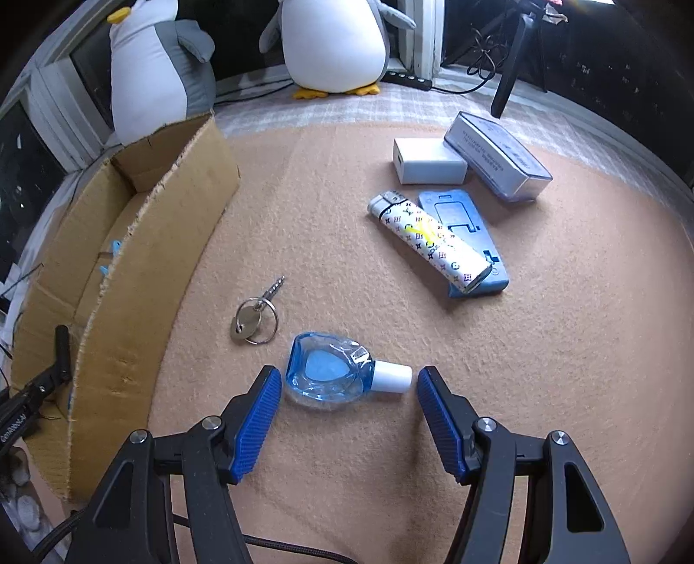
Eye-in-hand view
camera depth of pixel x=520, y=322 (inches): 5.0
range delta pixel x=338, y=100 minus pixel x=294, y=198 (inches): 2.8
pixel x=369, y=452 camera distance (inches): 4.3
